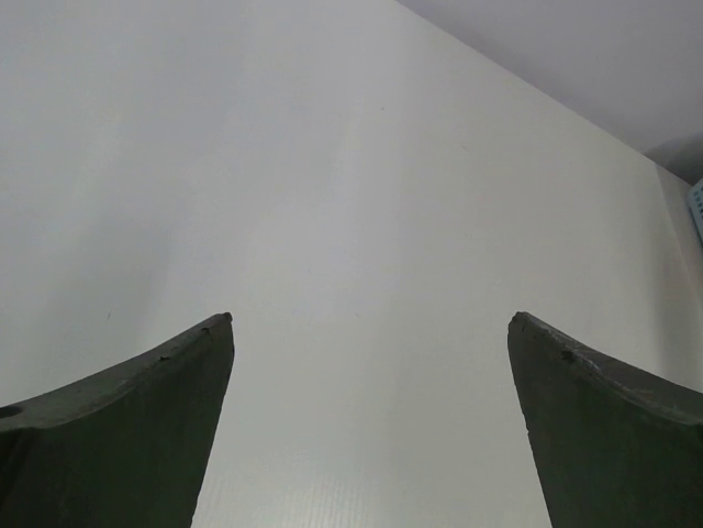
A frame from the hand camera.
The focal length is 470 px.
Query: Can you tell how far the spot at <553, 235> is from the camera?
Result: It's about 0.529 m away.
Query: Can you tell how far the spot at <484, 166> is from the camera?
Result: It's about 0.522 m away.
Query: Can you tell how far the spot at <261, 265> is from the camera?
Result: It's about 0.357 m away.
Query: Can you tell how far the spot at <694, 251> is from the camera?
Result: It's about 0.672 m away.
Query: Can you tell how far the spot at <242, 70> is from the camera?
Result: It's about 0.422 m away.
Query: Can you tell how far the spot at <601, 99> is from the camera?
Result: It's about 0.665 m away.
